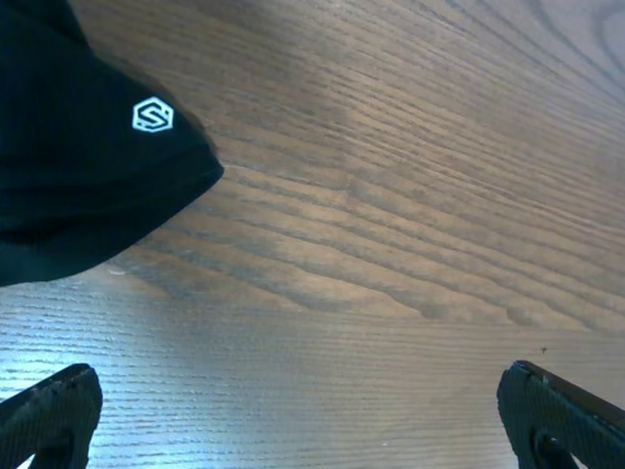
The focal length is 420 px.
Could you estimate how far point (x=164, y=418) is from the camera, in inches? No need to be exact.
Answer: Close to 8 in.
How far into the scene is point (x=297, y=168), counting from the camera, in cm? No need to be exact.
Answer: Estimated at 23 cm.
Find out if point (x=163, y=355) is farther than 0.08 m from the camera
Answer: yep
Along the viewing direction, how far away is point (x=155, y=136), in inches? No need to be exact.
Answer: I'd say 7 in.
